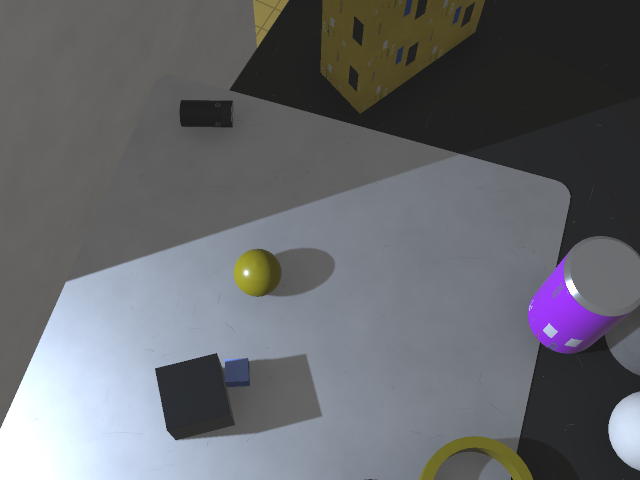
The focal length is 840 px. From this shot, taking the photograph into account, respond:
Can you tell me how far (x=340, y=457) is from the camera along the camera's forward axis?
715 mm

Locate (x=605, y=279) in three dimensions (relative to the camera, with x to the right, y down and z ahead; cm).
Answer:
(22.0, 3.0, 64.9)

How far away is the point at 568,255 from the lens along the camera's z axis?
2.165 ft

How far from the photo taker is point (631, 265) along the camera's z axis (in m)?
0.654

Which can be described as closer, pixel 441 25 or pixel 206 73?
pixel 441 25

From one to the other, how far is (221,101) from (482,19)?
292 millimetres

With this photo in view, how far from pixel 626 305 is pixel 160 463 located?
0.398 meters

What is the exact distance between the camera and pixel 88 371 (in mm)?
739

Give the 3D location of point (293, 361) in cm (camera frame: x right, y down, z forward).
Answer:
(-2.3, 10.7, 74.5)

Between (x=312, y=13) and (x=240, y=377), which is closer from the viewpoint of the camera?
(x=240, y=377)

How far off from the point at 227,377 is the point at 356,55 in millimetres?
309

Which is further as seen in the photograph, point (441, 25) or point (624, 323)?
point (441, 25)

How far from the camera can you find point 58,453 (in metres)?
0.712

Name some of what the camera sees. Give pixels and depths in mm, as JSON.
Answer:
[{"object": "ball", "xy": [257, 272], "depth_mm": 732}, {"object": "can", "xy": [586, 295], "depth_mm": 644}]

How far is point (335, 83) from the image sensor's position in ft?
2.771

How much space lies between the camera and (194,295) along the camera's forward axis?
2.515ft

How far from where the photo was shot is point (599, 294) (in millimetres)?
645

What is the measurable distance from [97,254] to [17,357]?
1.673ft
